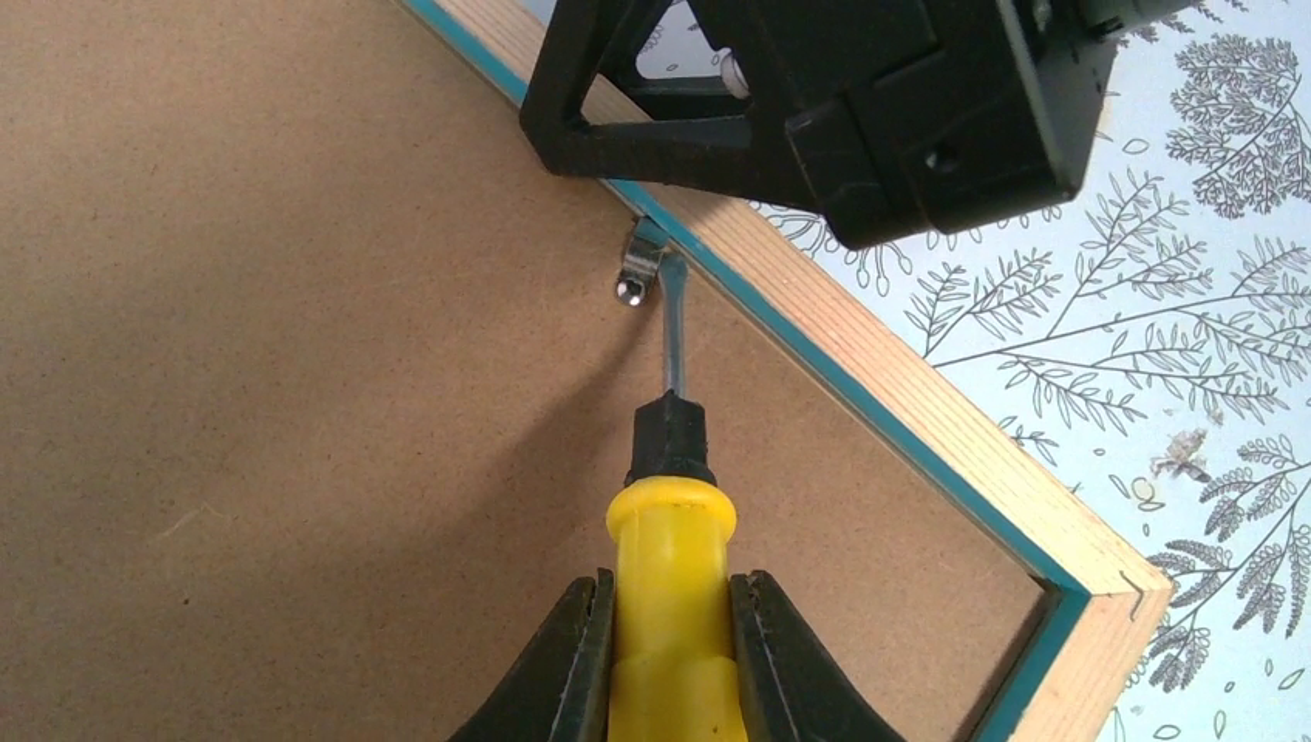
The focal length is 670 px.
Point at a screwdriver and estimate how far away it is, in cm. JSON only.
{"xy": [671, 517], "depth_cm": 9.2}
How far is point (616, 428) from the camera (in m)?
0.141
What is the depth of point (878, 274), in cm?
17.0
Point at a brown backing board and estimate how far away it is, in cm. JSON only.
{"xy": [330, 364], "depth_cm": 13.3}
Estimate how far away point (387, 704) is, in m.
0.121
